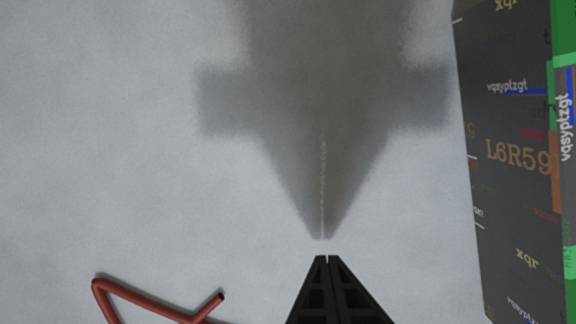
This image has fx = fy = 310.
Which is closer, the point at x=219, y=18 or the point at x=156, y=233, to the gripper fingertips? The point at x=156, y=233.
How distant is the point at x=320, y=92 from the gripper fingertips? [inches] Roughly is fine. About 3 in.
